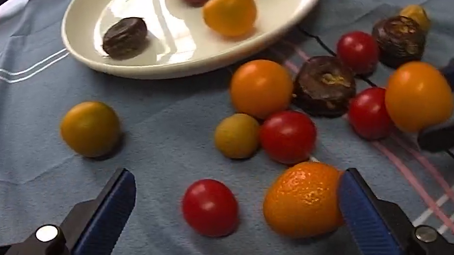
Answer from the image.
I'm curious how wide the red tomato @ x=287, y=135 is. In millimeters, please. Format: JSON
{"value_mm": 31}

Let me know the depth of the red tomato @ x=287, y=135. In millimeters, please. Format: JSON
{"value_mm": 157}

